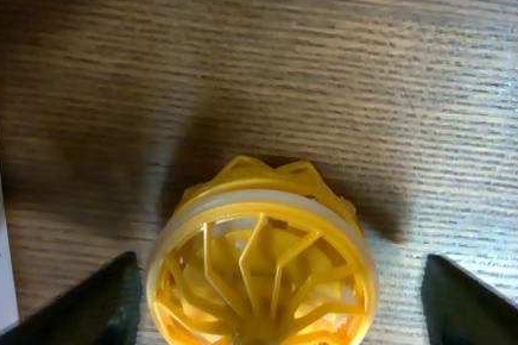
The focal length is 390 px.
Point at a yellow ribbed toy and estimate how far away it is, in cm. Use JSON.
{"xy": [263, 278], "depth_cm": 8.0}
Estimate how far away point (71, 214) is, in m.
0.104
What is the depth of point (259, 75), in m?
0.093
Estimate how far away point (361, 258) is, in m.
0.080
